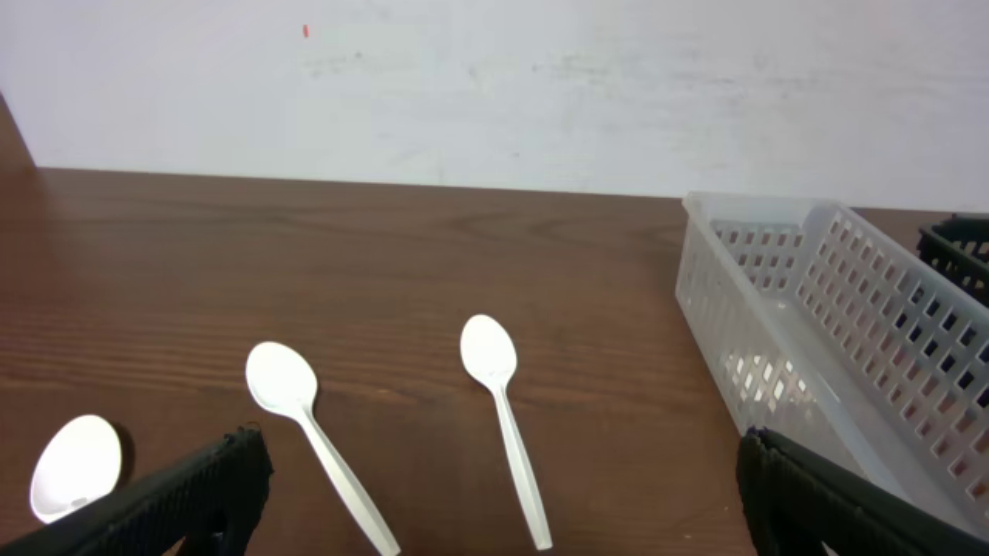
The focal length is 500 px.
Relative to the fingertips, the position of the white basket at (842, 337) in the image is higher.
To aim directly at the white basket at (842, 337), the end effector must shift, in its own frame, down.
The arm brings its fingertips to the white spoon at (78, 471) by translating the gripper 21 cm to the left, 13 cm down and 11 cm forward.
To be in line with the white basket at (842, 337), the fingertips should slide 25 cm to the right.
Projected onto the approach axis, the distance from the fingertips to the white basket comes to 24 cm.
